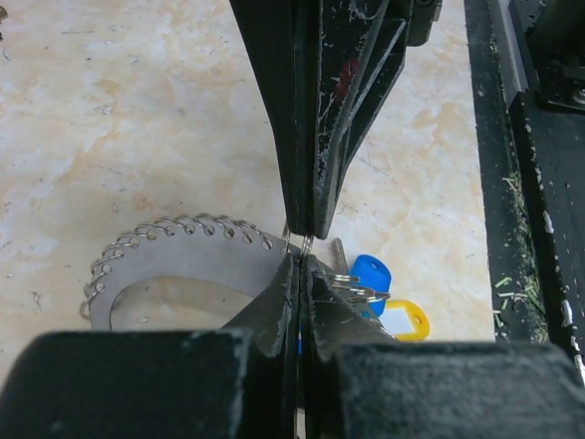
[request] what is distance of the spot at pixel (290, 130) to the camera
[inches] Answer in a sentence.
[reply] From the lens, the spot at pixel (290, 130) is about 5 inches away.
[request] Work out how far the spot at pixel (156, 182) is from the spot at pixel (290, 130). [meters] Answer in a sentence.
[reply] Going straight from the spot at pixel (156, 182) to the spot at pixel (290, 130) covers 0.15 meters.
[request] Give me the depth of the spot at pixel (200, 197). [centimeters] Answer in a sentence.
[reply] In this image, the depth of the spot at pixel (200, 197) is roughly 23 centimeters.
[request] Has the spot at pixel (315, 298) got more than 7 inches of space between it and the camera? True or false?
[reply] False.
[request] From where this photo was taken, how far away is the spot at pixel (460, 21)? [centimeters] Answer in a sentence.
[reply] The range from the camera to the spot at pixel (460, 21) is 40 centimeters.
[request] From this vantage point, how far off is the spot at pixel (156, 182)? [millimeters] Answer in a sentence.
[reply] The spot at pixel (156, 182) has a depth from the camera of 238 millimeters.
